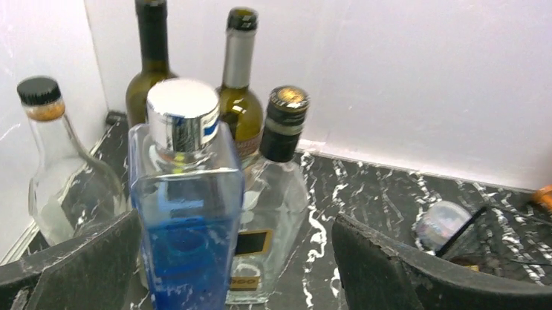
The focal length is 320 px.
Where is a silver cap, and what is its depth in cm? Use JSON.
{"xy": [183, 99], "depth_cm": 15.0}
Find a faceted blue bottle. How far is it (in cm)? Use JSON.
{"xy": [185, 172], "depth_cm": 16.4}
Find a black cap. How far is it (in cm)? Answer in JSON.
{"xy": [38, 88], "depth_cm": 23.9}
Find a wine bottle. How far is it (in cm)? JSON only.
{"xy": [156, 72], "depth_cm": 33.9}
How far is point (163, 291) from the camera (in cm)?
22.1
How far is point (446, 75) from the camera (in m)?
0.52
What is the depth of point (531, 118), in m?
0.54
